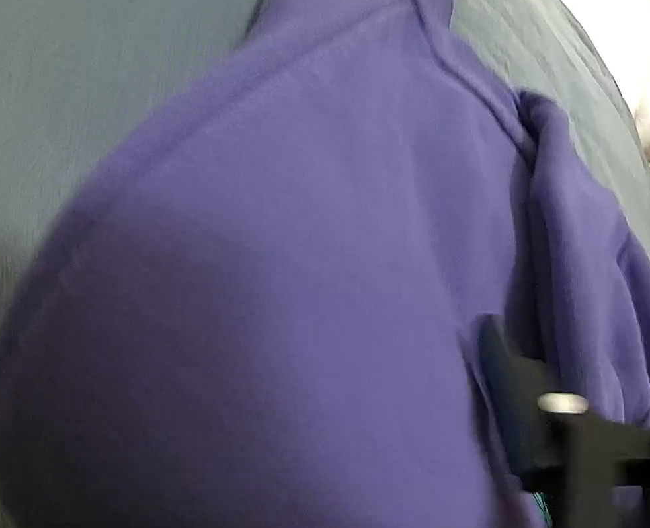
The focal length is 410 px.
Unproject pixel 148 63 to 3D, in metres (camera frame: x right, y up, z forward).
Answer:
(-0.050, 0.051, 0.093)

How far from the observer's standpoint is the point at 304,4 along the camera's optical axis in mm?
130

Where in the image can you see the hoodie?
(285, 278)

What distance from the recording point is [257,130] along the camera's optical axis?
9.6cm

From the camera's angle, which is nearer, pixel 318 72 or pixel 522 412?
pixel 522 412

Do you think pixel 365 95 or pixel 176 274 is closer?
pixel 176 274

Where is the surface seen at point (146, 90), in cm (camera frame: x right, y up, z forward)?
(-4.7, 4.2, 9.0)

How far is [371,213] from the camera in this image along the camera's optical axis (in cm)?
10.9

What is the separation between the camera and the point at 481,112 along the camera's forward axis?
0.175 m

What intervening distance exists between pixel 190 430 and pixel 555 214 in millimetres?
147

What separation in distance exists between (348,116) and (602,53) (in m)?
1.319

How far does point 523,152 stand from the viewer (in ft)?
0.593

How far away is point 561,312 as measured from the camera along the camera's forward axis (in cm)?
12.2

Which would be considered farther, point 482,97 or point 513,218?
point 482,97

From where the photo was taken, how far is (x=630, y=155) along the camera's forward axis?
0.582 metres

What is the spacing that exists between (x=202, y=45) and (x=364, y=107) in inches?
2.23

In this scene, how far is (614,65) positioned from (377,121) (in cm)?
134.1

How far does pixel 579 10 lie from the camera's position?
33.90 inches
